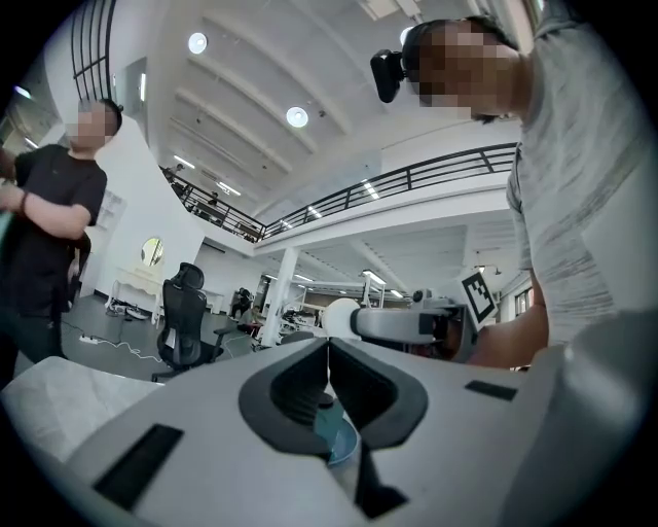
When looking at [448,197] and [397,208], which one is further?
[397,208]

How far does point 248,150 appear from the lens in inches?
181.57

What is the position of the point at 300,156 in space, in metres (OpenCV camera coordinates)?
(-0.999, -3.820, 4.955)

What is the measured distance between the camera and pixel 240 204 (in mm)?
6692

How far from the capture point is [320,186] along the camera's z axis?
17.731 ft

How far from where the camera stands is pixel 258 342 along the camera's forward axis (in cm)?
329.5

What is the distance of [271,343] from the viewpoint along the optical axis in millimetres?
2949

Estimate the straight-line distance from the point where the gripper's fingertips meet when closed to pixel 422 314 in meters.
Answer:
0.092

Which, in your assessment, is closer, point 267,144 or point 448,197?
point 448,197

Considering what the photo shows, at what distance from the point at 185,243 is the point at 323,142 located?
485.0cm

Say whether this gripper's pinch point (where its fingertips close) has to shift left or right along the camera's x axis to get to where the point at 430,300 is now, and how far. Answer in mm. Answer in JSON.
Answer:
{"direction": "right", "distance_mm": 120}

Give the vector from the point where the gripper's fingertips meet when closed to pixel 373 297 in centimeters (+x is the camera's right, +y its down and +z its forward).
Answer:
(150.8, 114.3, 488.9)

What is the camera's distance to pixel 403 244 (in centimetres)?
290.4

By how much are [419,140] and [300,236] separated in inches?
136.02

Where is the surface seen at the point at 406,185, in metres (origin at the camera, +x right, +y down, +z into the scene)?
(1.384, -1.354, 2.415)

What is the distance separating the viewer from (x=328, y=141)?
4.282m

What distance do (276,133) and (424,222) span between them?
5287mm

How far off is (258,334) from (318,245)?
2898 mm

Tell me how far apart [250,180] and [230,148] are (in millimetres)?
1600

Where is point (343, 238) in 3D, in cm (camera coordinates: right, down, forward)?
(27.4, -42.3, 270.3)

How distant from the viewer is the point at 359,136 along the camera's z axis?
3.695 meters

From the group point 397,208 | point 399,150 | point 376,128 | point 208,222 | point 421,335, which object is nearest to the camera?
point 421,335

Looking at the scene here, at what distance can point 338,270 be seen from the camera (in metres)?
5.293

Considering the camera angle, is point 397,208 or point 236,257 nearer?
point 397,208

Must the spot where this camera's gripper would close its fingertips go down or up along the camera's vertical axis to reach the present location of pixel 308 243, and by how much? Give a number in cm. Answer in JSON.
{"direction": "up", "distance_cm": 44.8}

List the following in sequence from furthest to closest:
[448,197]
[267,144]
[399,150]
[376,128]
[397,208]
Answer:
[267,144]
[376,128]
[399,150]
[397,208]
[448,197]

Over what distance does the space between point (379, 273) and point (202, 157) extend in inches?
320.66
